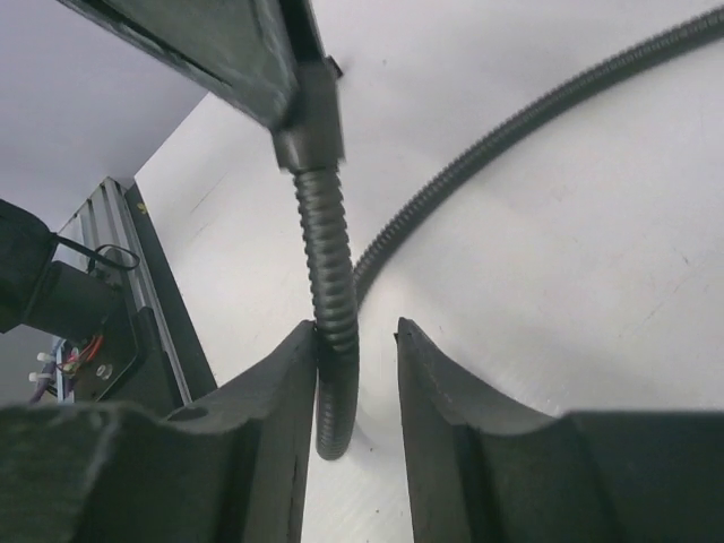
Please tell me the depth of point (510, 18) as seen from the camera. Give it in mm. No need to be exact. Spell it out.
three hundred sixteen millimetres

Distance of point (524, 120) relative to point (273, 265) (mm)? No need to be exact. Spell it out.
one hundred ninety-seven millimetres

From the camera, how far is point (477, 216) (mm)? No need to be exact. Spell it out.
two hundred forty-nine millimetres

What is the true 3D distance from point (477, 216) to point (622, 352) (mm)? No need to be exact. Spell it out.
one hundred five millimetres

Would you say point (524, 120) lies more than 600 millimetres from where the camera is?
nope

